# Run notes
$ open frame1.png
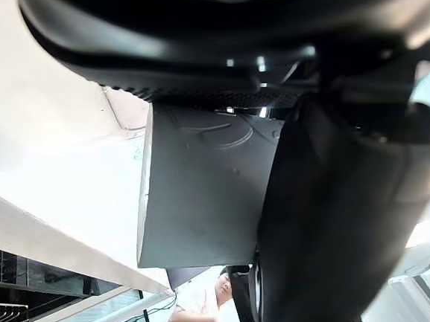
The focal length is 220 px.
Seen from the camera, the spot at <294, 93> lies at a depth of six centimetres.
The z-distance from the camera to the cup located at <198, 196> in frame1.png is eight centimetres.
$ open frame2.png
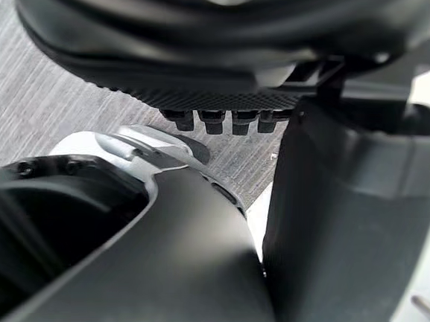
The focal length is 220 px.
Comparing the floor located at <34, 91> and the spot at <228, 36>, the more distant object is the floor located at <34, 91>.
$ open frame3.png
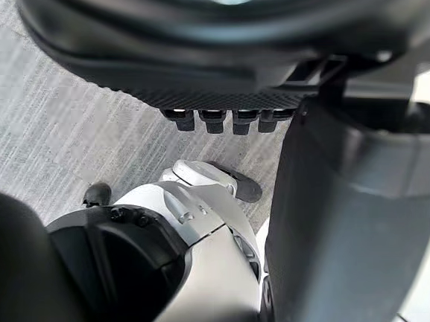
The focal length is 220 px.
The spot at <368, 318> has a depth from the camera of five centimetres.
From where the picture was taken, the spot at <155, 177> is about sixty-two centimetres away.
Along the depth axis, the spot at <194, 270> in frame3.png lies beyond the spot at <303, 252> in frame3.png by four centimetres.
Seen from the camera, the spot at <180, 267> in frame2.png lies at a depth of six centimetres.
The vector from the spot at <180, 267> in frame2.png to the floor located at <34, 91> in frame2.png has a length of seventy centimetres.
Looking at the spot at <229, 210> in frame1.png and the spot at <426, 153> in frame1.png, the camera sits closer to the spot at <426, 153> in frame1.png.
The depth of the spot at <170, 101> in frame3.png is eight centimetres.
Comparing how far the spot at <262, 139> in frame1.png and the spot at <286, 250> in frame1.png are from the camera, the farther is the spot at <262, 139> in frame1.png.
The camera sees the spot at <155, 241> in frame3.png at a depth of eleven centimetres.
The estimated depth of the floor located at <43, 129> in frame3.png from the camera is sixty-one centimetres.
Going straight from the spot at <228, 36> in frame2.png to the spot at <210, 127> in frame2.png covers ten centimetres.
